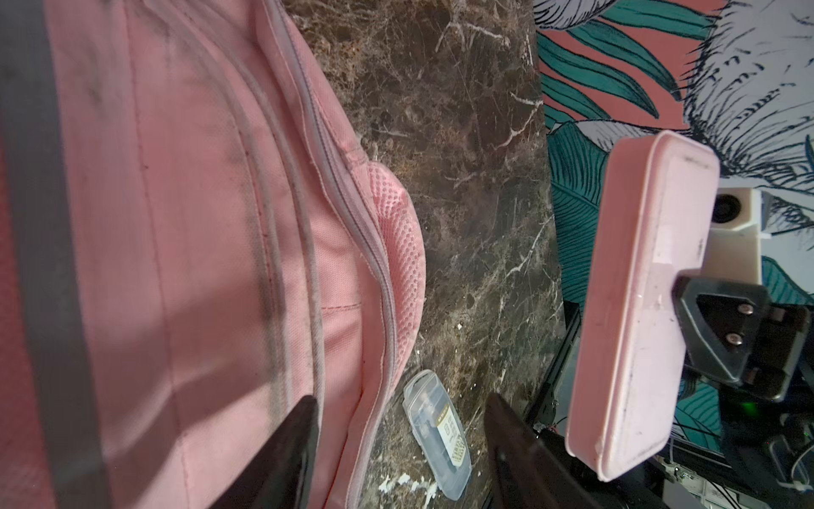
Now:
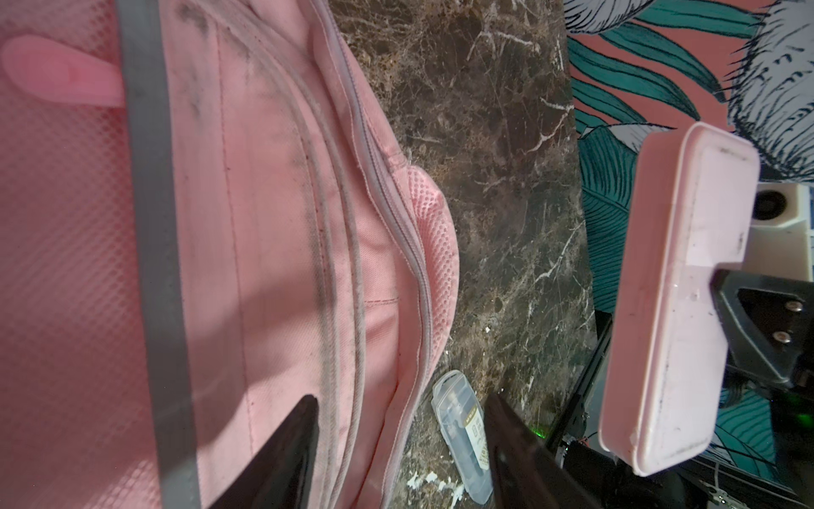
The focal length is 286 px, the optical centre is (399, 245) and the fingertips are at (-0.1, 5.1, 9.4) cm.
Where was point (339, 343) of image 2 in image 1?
[291, 358]
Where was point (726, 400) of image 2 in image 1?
[683, 392]
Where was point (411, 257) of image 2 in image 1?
[372, 261]
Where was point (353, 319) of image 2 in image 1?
[309, 329]
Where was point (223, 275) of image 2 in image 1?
[141, 292]
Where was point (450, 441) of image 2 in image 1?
[423, 441]
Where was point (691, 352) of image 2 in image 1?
[653, 359]
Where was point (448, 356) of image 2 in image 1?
[420, 355]
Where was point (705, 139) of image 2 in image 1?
[672, 148]
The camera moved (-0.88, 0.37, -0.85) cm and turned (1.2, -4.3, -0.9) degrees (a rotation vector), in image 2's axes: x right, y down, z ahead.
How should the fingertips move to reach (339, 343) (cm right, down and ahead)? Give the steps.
In image 1: (291, 358)
Lens distortion: small
Without the rotation = (291, 358) rotated by (-1.2, 4.3, 0.9) degrees = (312, 361)
Shift in x = 312 − 339 = -27 px
Pixels from centre = 312 − 399 = -87 px
Depth = (focal length × move right − pixels from centre × move ahead) / shift = (286 × (-0.88) − (-87) × (-0.85)) / (-27) = (-251.68 − 73.95) / (-27) = -325.63 / (-27) = 12.1 cm
Right of the camera ≈ -2.5 cm
Down from the camera ≈ 3.9 cm
From the fingertips = (right, down, depth) − fingertips = (-2.5, 3.9, 12.1) − (-0.1, 5.1, 9.4) = (-2.4, -1.2, 2.7) cm
Between the fingers? no
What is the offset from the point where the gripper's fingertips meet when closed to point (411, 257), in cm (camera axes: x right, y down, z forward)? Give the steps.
In image 1: (372, 261)
Lens distortion: small
Without the rotation = (372, 261) rotated by (-1.2, 4.3, 0.9) degrees = (393, 267)
Shift in x = 393 − 411 = -18 px
Pixels from centre = 393 − 399 = -6 px
Depth = (focal length × move right − pixels from centre × move ahead) / shift = (286 × (-0.88) − (-6) × (-0.85)) / (-18) = (-251.68 − 5.1) / (-18) = -256.78 / (-18) = 14.3 cm
Right of the camera = (x − centre x) × depth / focal length = (411 − 399) × 14.3 / 286 = 0.6 cm
Down from the camera = (y − centre y) × depth / focal length = (257 − 245) × 14.3 / 286 = 0.6 cm
From the fingertips = (right, down, depth) − fingertips = (0.6, 0.6, 14.3) − (-0.1, 5.1, 9.4) = (0.7, -4.5, 4.9) cm
Between the fingers? no
